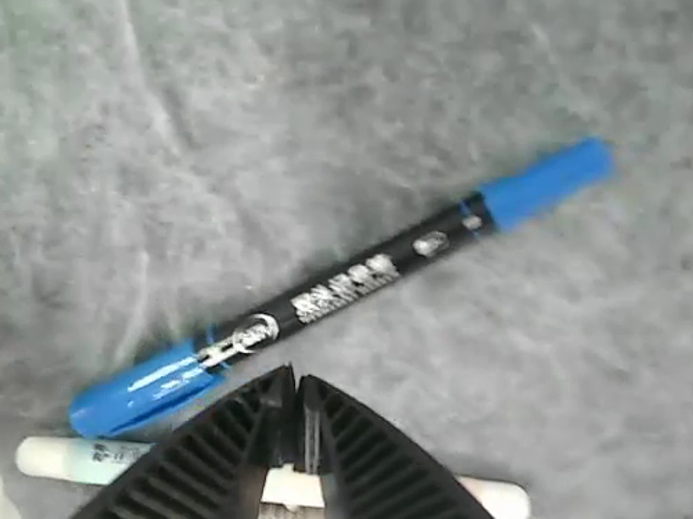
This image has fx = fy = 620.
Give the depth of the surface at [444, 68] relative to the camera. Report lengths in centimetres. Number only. 13.2
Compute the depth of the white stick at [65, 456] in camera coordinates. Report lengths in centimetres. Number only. 16.6
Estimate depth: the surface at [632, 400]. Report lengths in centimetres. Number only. 16.6
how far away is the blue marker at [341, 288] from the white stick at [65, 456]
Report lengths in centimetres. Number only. 8.9
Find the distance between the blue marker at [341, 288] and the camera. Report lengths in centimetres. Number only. 14.7
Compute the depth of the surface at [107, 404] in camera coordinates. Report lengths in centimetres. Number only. 15.7
